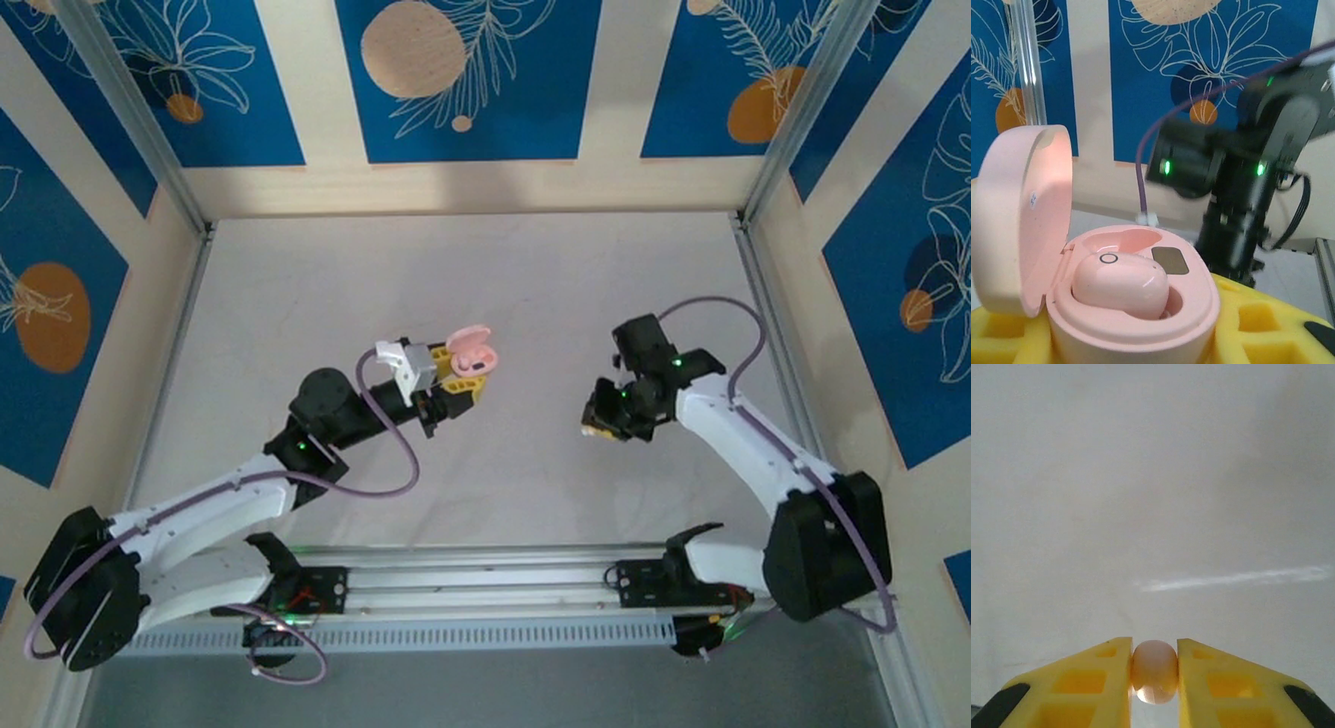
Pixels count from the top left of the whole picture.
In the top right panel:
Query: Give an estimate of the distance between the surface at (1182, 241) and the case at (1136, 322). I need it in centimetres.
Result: approximately 3.8 centimetres
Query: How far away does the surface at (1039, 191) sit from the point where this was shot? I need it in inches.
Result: approximately 2.9 inches
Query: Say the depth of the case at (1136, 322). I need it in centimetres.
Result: approximately 5.6 centimetres
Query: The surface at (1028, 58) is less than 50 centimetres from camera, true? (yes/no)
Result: no
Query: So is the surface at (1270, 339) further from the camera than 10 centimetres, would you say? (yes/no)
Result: no
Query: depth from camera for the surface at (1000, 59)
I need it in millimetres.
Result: approximately 696 millimetres
